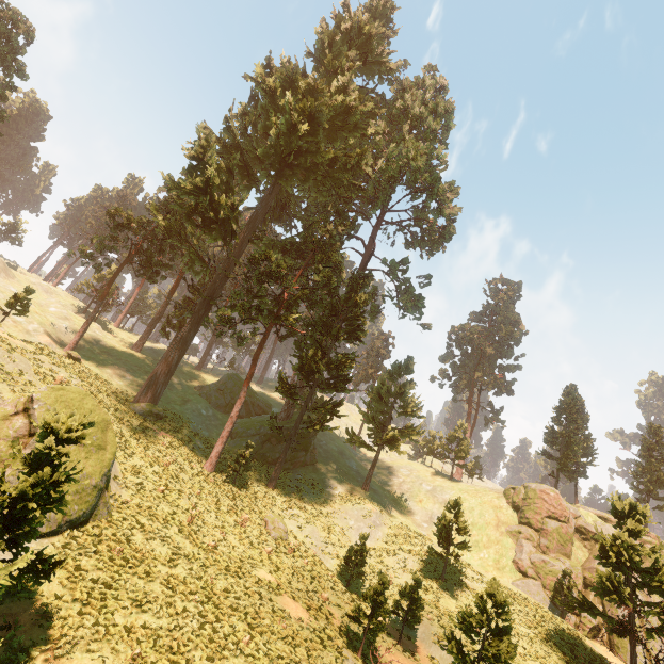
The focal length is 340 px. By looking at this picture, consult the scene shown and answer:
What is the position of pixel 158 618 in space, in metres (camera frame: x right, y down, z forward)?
(-6.31, 10.40, 12.31)

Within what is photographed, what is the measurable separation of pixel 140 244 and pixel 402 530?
41.2 m

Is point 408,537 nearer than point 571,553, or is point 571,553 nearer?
point 408,537

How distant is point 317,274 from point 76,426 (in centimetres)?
2703

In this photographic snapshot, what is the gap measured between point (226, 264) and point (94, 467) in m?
25.2

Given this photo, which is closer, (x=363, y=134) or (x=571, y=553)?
(x=571, y=553)

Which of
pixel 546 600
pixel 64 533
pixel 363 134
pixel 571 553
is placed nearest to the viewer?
pixel 64 533

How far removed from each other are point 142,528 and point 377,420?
103 ft

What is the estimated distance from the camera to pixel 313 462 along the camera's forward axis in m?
40.7

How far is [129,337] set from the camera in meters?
57.4

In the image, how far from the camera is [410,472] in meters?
50.3

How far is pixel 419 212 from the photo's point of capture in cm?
4746

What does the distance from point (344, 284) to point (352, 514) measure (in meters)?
21.9

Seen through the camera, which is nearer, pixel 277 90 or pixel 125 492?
pixel 125 492

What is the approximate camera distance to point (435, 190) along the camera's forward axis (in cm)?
3862

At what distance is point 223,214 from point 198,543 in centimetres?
2617

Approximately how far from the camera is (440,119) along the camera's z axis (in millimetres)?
44628

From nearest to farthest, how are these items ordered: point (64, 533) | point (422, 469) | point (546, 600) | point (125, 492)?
point (64, 533)
point (125, 492)
point (546, 600)
point (422, 469)

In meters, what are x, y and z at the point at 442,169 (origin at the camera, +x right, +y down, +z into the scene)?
(13.98, -20.48, 43.26)

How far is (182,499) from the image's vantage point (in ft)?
66.3

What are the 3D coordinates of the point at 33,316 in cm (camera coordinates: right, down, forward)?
(-3079, -164, 3480)

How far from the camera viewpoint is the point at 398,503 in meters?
42.0

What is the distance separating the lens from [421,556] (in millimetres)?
29401
